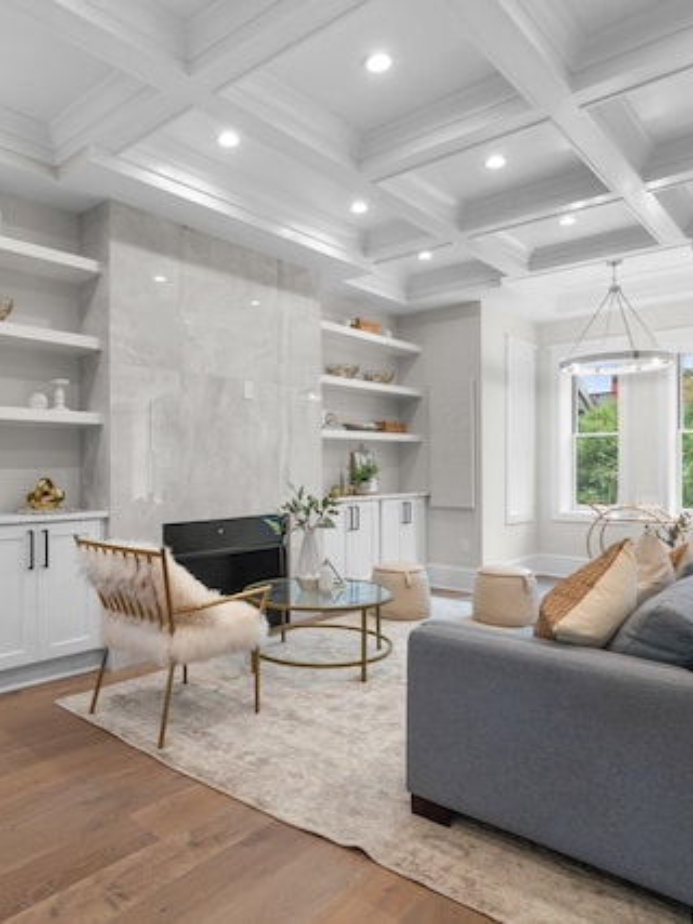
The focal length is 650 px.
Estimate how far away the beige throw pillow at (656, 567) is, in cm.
243.4
